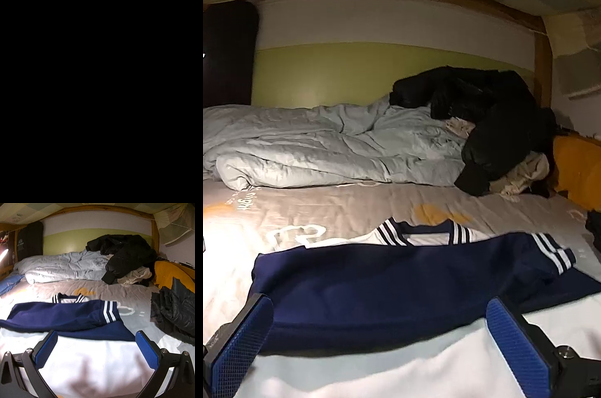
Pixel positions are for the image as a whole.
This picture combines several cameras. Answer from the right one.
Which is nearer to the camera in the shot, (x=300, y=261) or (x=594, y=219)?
(x=300, y=261)

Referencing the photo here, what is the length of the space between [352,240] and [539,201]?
0.635m

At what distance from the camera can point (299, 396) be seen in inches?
6.32

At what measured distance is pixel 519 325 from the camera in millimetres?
80

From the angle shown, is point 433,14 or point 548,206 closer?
point 548,206

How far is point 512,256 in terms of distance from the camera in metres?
0.399

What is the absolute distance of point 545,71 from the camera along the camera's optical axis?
1.144 metres

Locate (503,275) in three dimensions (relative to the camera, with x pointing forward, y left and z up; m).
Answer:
(0.358, -0.160, -0.115)

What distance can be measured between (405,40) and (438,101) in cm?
38.5

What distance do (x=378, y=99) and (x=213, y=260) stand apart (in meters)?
0.949

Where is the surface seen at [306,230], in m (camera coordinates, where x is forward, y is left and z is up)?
(0.498, 0.198, -0.064)

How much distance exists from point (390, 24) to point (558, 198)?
103.0 centimetres

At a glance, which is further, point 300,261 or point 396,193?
point 396,193

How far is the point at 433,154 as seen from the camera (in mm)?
875

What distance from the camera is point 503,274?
0.360m

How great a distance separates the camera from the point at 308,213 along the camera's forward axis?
1.888ft

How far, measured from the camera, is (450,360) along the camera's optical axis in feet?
0.728
